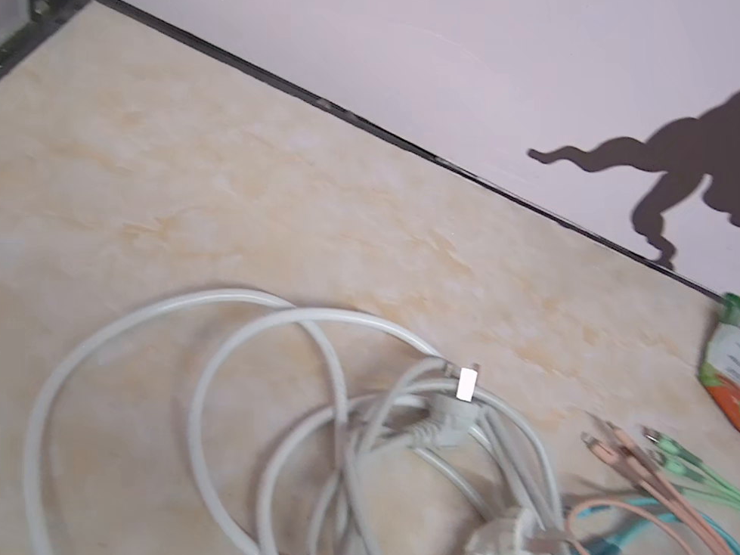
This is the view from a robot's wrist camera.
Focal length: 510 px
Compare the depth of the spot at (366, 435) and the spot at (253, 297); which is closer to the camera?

Of the spot at (366, 435) and the spot at (253, 297), the shallower in depth is the spot at (366, 435).

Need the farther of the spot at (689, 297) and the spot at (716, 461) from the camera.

As for the spot at (689, 297) and the spot at (716, 461), the farther away is the spot at (689, 297).

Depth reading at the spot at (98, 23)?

The picture puts the spot at (98, 23) at a depth of 40.4 cm.

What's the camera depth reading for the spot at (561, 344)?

The spot at (561, 344) lies at roughly 41.9 cm from the camera.

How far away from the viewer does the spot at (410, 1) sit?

The spot at (410, 1) lies at roughly 45.1 cm from the camera.

